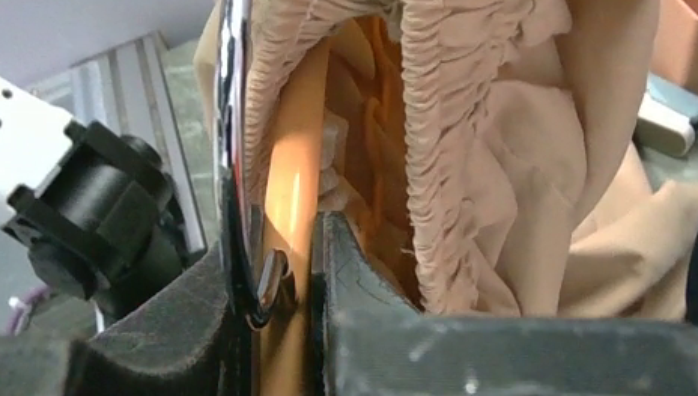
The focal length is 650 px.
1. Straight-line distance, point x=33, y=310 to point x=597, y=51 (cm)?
A string stretched from point x=33, y=310 to point x=597, y=51 would measure 45.2 cm.
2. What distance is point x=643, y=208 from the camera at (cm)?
The distance between the lens and point x=643, y=208 is 37.5 cm.
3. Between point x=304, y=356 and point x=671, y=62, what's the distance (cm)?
The direct distance between point x=304, y=356 and point x=671, y=62 works out to 43.5 cm.
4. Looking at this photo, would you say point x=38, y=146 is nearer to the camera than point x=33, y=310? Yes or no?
Yes
